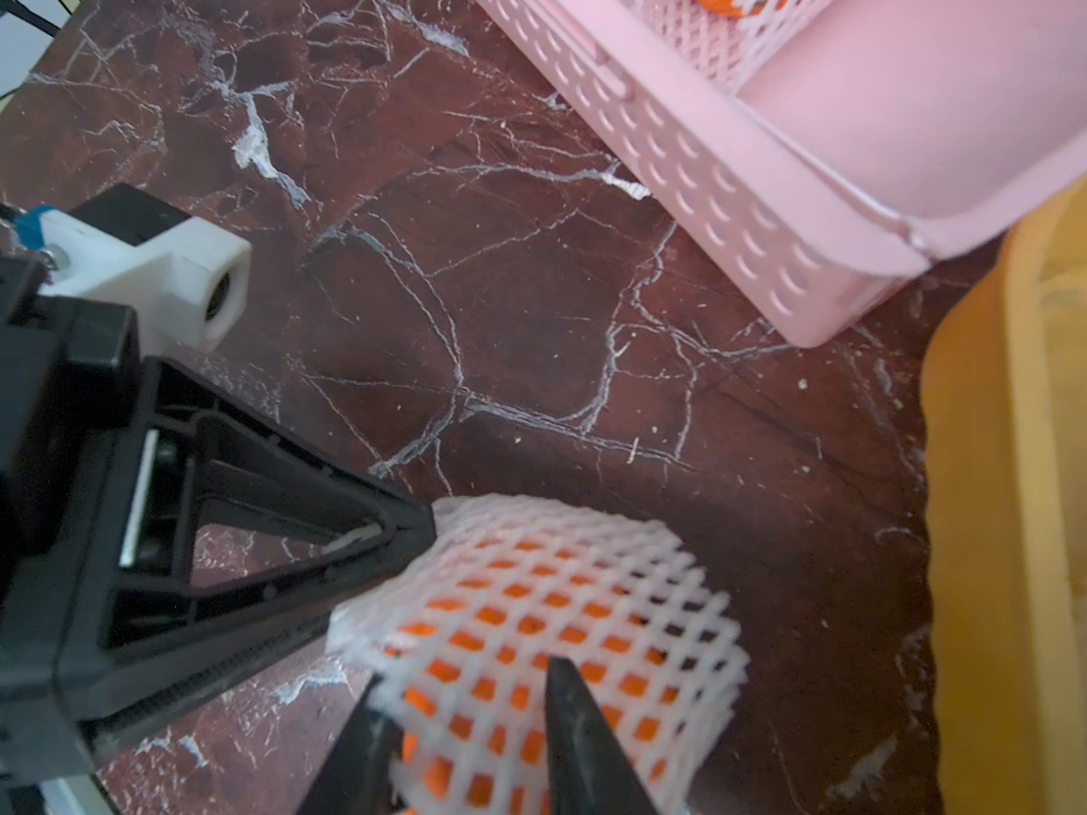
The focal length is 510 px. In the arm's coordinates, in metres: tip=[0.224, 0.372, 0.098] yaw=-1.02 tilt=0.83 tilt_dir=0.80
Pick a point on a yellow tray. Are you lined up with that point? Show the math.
Yellow tray: pixel (1070, 359)
Going straight down, the gripper lands at: (474, 686)
Offset right in the picture ≈ 0.161 m
Offset up in the picture ≈ 0.076 m
Picture right, in the arm's axes = (cos(yaw), sin(yaw)) = (cos(-1.02), sin(-1.02)) = (0.523, -0.852)
Picture up, in the arm's axes = (-sin(yaw), cos(yaw)) = (0.852, 0.523)
Move = offset right * picture right + offset up * picture up = 0.161 * (0.523, -0.852) + 0.076 * (0.852, 0.523) = (0.149, -0.097) m
New position = tip + move = (0.224, 0.372) + (0.149, -0.097) = (0.373, 0.275) m
Length of the move = sqrt(0.149^2 + (-0.097)^2) = 0.178 m
Lined up (within 0.02 m)? 0.178 >= 0.02, so no
